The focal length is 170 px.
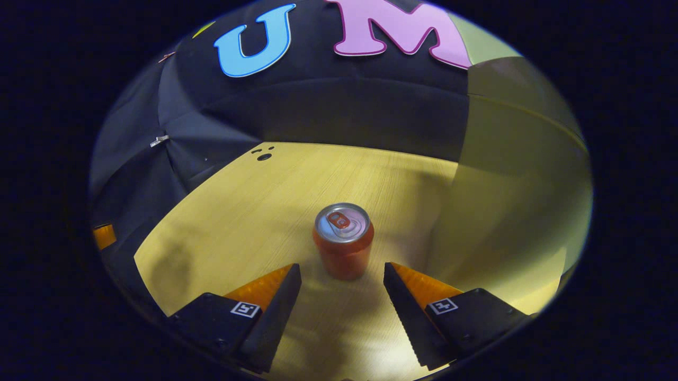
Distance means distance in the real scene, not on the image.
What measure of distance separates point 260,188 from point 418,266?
0.398 metres

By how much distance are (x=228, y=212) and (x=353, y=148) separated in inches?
16.39

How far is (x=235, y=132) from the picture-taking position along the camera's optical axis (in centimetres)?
58.4

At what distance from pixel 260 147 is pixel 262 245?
533 mm

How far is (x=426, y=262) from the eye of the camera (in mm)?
217

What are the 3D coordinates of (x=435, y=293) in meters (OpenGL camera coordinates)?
(0.062, -0.071, -0.079)

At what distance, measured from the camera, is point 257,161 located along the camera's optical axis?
0.537 meters

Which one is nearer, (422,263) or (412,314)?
(412,314)

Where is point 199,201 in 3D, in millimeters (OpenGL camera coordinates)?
(-412, -18, -379)

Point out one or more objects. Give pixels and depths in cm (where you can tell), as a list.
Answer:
- desk [254, 211]: 33.9 cm
- pop can [342, 241]: 14.3 cm
- bin [508, 211]

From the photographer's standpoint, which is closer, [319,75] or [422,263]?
[422,263]

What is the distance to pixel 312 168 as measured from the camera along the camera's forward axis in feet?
1.494

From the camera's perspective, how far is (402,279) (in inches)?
4.23

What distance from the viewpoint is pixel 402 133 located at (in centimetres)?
41.5

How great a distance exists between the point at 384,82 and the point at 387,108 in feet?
0.257

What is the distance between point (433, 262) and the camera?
0.605 feet

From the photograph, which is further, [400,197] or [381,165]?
[381,165]

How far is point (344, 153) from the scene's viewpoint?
50.7cm
